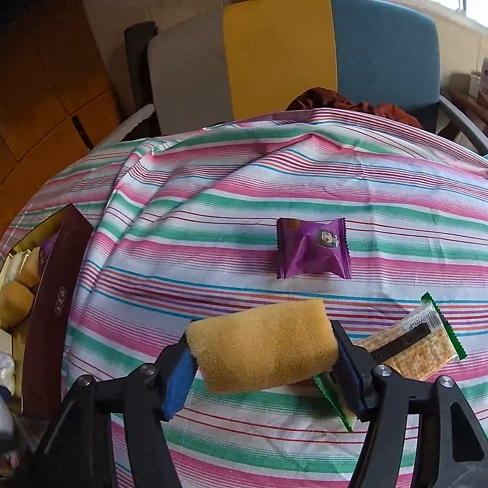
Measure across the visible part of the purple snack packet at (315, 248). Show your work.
Physical size ≈ 5.6 cm
Endpoints: (277, 248), (348, 248)
Apparent size = 348 − 277 = 71 px
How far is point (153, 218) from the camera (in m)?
0.243
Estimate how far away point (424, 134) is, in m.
0.264
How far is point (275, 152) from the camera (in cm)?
25.4
